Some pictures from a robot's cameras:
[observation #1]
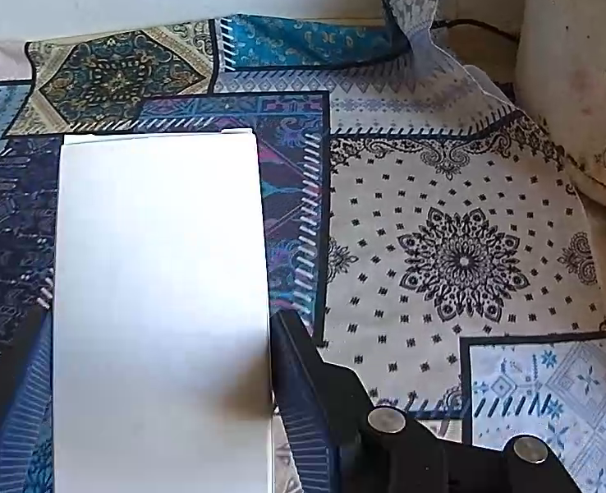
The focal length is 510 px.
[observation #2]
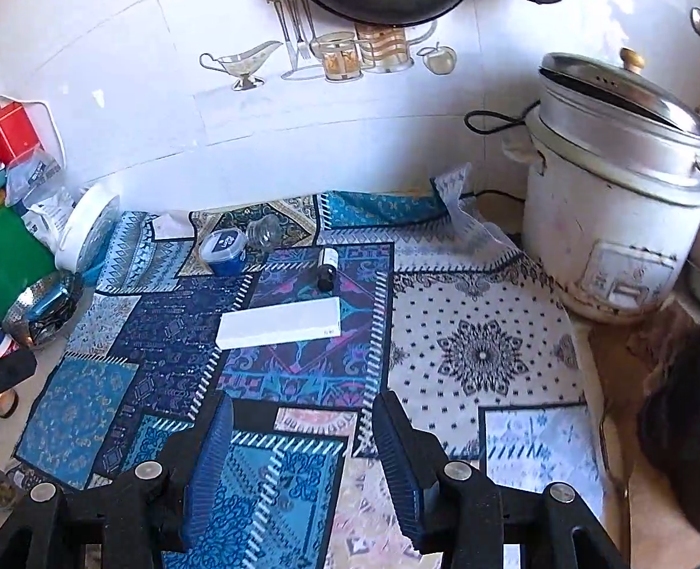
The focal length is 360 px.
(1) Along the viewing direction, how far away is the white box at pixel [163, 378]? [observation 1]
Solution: The camera is 0.103 meters from the white box at pixel [163, 378].
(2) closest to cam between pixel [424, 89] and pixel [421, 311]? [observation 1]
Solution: It looks like pixel [421, 311] is nearer.
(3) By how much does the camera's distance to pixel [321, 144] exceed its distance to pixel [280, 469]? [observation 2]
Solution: It's 0.221 meters farther away.
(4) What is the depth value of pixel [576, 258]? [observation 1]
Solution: Roughly 0.368 meters from the viewpoint.
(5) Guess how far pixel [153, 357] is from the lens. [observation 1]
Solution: Estimated at 0.104 meters.
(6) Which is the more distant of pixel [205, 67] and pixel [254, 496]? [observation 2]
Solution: Pixel [205, 67] is further away.
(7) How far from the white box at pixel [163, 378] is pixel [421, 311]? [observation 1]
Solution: Close to 0.271 meters.
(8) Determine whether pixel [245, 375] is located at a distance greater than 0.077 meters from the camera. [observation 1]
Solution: yes
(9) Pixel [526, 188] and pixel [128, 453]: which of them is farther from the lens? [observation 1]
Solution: It would be pixel [526, 188].
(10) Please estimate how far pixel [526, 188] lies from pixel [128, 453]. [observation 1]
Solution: I'd say 0.404 meters.
